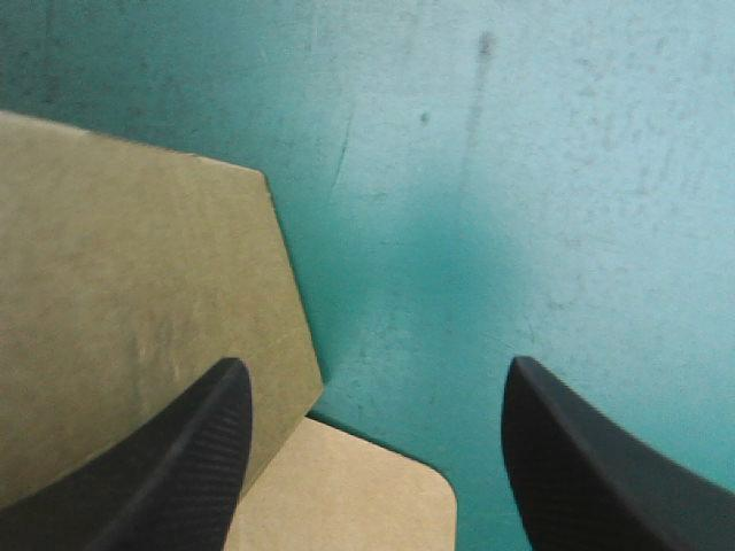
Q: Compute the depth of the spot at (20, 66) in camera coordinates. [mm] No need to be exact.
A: 263 millimetres
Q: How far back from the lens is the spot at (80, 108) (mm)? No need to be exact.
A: 262 millimetres
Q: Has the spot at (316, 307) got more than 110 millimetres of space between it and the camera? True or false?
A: true
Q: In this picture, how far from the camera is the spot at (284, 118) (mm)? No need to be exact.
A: 251 millimetres
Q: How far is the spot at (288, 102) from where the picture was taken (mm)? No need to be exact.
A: 250 millimetres
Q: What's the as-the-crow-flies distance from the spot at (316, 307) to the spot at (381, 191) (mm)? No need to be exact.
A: 60 millimetres
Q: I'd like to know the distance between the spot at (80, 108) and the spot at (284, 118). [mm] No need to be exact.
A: 95 millimetres
